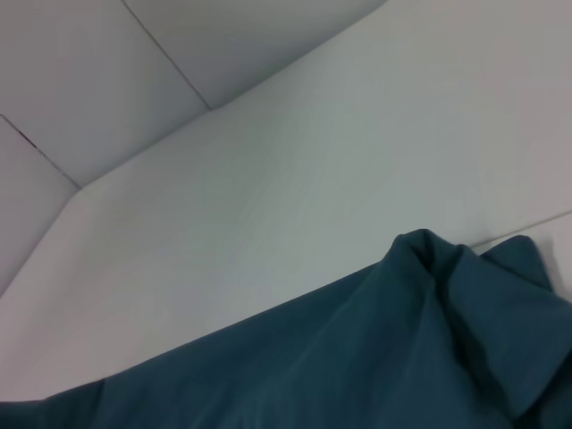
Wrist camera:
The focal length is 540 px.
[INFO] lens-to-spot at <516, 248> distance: 12 inches
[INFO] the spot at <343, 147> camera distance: 23 inches
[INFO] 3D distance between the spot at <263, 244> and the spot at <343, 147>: 6 inches
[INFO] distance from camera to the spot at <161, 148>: 41 inches
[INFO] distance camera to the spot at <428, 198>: 17 inches
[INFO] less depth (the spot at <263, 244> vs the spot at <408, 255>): the spot at <408, 255>
